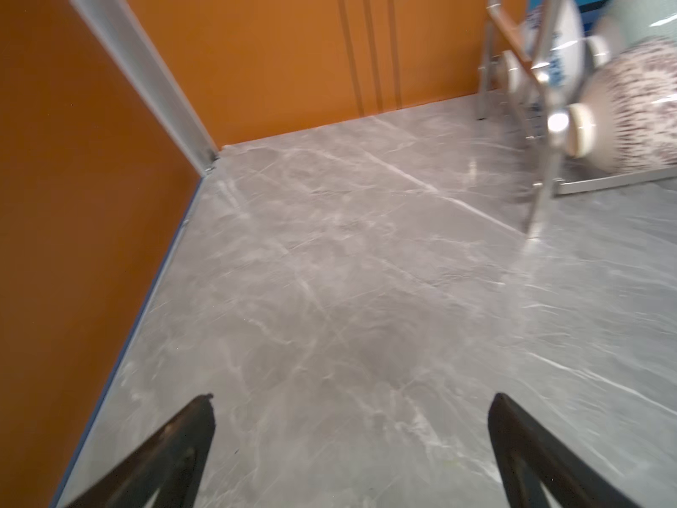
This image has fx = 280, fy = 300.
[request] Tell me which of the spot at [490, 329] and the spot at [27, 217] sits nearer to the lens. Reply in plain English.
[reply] That's the spot at [490, 329].
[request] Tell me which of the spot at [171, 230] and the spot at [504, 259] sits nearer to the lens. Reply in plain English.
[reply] That's the spot at [504, 259].
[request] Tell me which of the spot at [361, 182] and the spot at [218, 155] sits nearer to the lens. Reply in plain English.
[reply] That's the spot at [361, 182].
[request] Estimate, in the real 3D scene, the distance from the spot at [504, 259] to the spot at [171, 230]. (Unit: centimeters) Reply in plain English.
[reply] Looks like 51.7 cm.
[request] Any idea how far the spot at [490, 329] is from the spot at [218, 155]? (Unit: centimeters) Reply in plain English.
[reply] Best guess: 56.1 cm.
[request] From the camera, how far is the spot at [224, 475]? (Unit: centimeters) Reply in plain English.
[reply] Roughly 25.9 cm.
